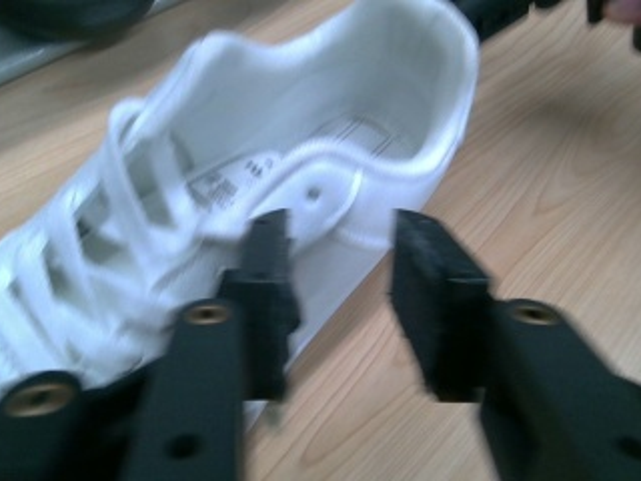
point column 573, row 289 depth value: 237 mm.
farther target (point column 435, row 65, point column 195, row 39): Point column 195, row 39.
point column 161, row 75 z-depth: 244 mm.
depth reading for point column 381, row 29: 172 mm.
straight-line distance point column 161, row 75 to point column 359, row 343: 184 mm.
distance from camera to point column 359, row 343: 200 mm.
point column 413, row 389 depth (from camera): 196 mm.
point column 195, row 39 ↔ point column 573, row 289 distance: 259 mm.
